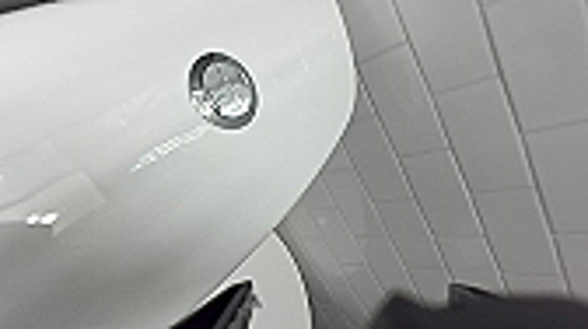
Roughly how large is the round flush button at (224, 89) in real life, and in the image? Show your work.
Actual size ≈ 5.7 cm
Opposite edges: (224, 54), (224, 127)
Size in pixels = 127 − 54 = 73 px
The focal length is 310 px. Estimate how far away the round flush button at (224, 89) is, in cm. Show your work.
Depth = focal length × actual size ÷ size in pixels = 310 × 5.7 ÷ 73 = 24.2 cm
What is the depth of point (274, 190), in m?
0.26
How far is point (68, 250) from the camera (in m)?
0.16
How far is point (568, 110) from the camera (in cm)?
32.8
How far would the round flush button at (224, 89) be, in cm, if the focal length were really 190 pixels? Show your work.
Depth = focal length × actual size ÷ size in pixels = 190 × 5.7 ÷ 73 = 14.8 cm
